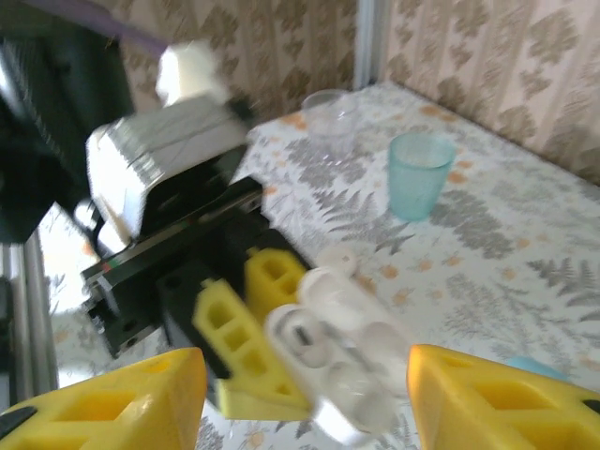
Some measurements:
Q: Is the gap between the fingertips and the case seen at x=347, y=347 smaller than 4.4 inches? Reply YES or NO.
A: YES
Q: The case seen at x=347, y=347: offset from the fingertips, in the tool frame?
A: right 0.6 inches, then down 1.2 inches, then forward 1.5 inches
